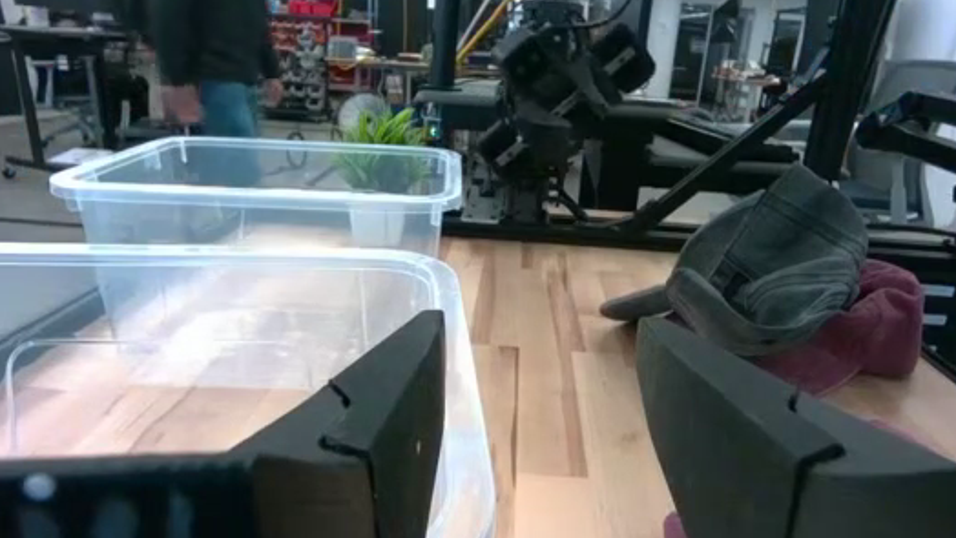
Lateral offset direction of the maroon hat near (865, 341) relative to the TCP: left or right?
I'm going with right.
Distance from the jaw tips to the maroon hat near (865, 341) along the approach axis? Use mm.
296 mm ahead.
